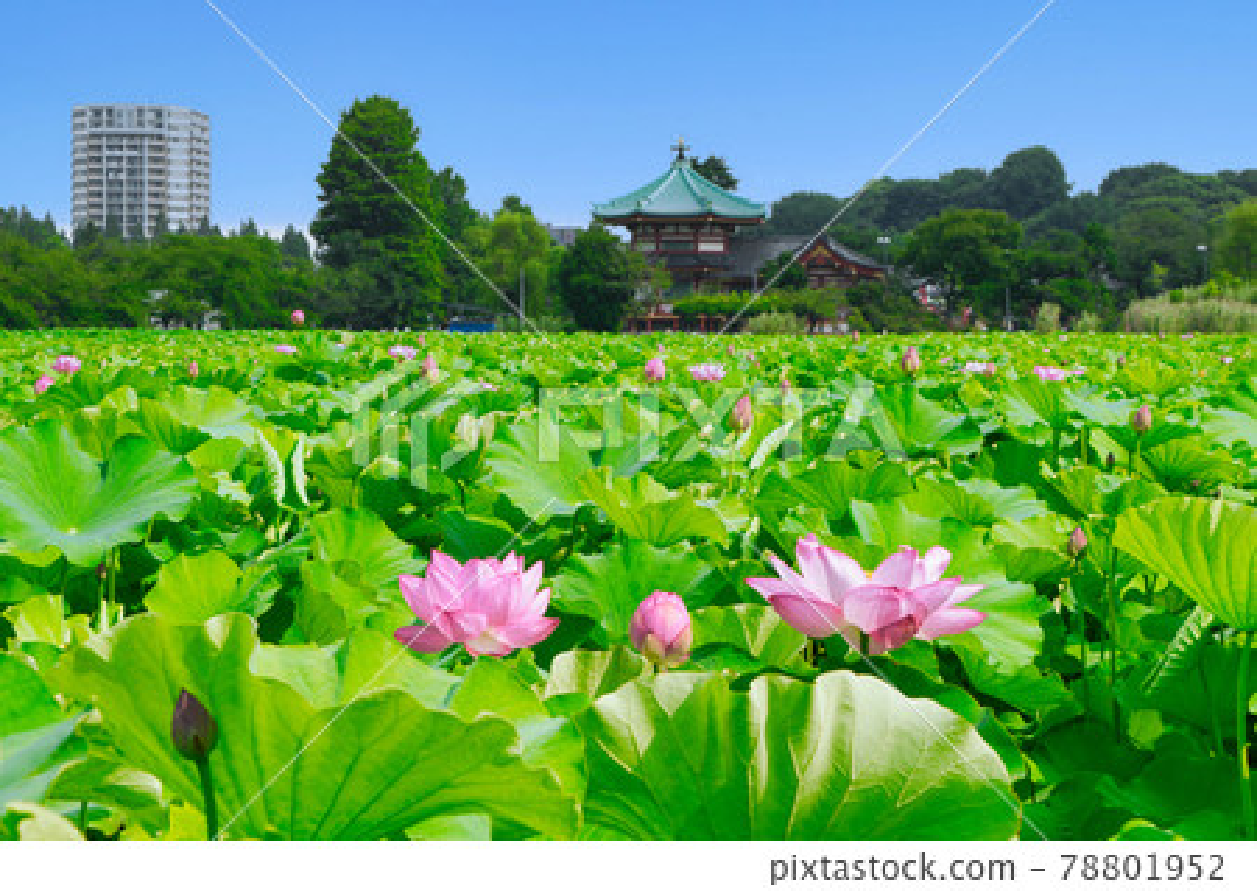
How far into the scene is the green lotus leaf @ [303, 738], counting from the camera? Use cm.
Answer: Roughly 143.2 centimeters
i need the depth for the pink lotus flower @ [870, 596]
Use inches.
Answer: Roughly 58.0 inches
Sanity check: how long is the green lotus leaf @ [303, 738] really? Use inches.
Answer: Roughly 19.6 inches
